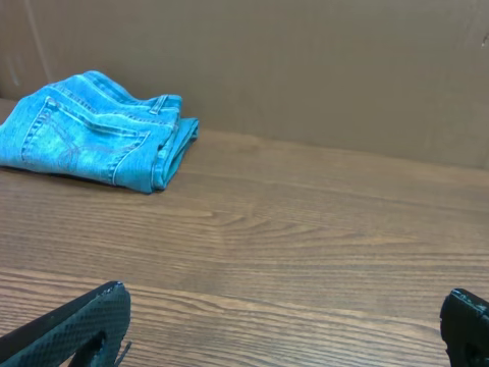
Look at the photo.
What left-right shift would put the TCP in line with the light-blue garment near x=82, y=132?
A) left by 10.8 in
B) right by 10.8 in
A
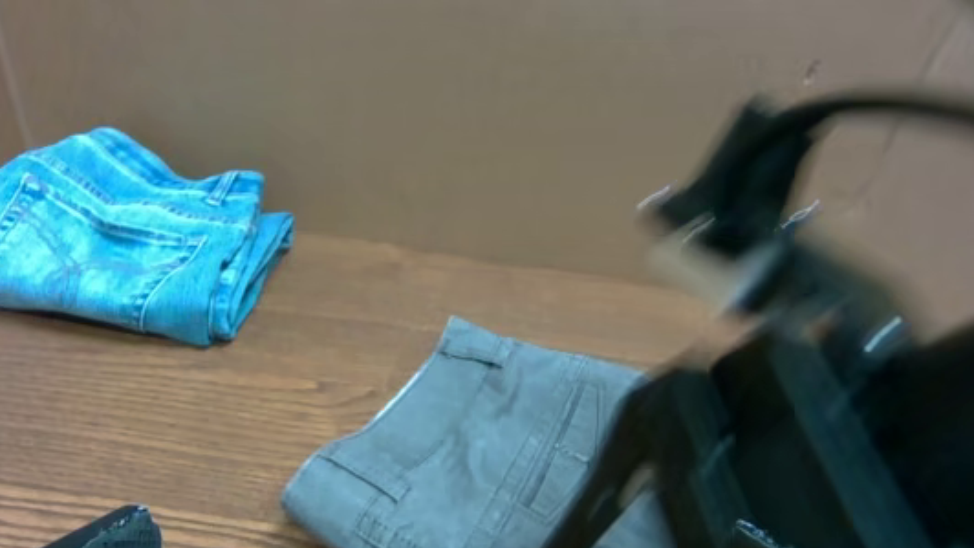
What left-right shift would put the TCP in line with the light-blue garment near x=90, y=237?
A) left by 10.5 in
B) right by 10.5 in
A
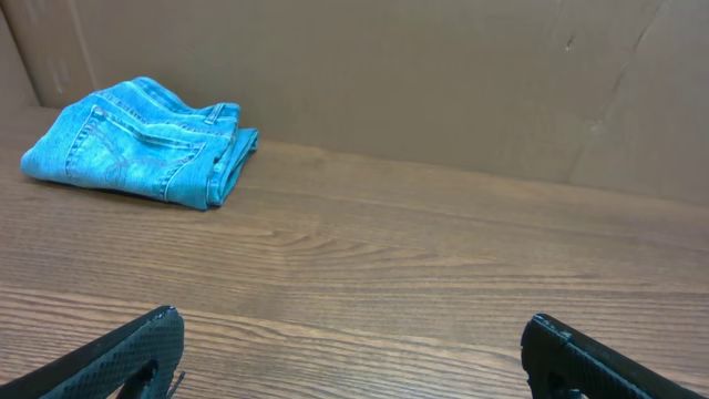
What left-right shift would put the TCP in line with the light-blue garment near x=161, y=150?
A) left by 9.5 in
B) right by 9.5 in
A
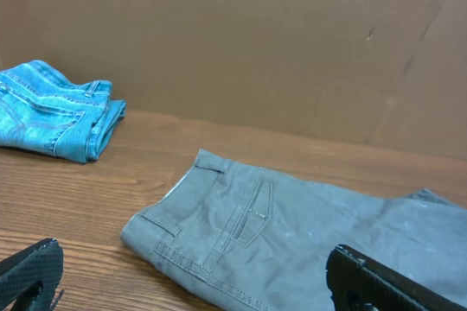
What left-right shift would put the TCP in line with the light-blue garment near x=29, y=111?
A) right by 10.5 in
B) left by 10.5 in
B
